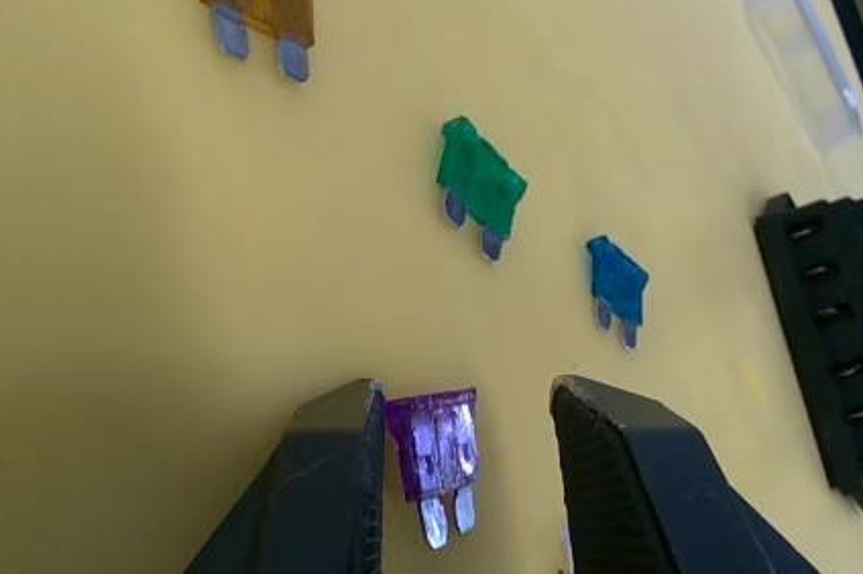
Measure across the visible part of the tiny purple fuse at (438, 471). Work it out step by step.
True size ≈ 1.9 cm
Opposite edges: (429, 396), (447, 541)
Size in the image = √((447 − 429)² + (541 − 396)²) = 146 px
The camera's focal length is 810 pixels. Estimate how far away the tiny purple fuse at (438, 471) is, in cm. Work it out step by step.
Distance from the camera = focal length × true size ÷ size in the image = 810 × 1.9 ÷ 146 = 10.5 cm
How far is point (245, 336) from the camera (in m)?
0.090
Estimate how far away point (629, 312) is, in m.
0.164
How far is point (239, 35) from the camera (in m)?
0.103
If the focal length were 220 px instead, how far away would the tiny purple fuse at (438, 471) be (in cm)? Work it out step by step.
Distance from the camera = focal length × true size ÷ size in the image = 220 × 1.9 ÷ 146 = 2.9 cm
